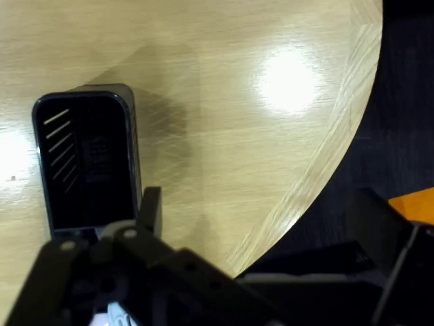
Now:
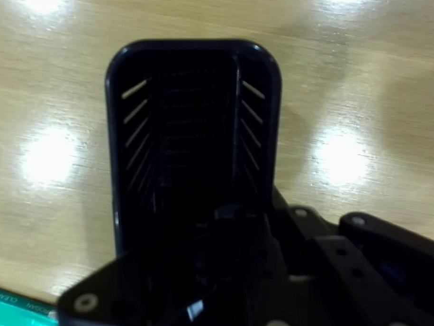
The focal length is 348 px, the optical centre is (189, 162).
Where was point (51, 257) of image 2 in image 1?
out of view
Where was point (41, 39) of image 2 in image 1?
out of view
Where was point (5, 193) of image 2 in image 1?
out of view
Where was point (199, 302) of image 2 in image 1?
on the gripper
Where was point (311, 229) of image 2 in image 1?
on the gripper
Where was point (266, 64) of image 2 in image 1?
moved
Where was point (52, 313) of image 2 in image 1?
on the gripper
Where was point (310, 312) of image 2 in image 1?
on the gripper
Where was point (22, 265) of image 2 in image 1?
out of view
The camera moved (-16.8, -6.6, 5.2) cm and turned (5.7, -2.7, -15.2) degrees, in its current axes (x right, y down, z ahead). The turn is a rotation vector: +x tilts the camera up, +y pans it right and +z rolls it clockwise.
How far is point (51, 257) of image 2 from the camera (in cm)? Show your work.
Match in image 1: out of view, so can't triangulate
Depth by eye ≈ 31.0 cm
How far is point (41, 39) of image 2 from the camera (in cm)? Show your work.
Match in image 1: out of view, so can't triangulate
Depth by eye ≈ 27.5 cm
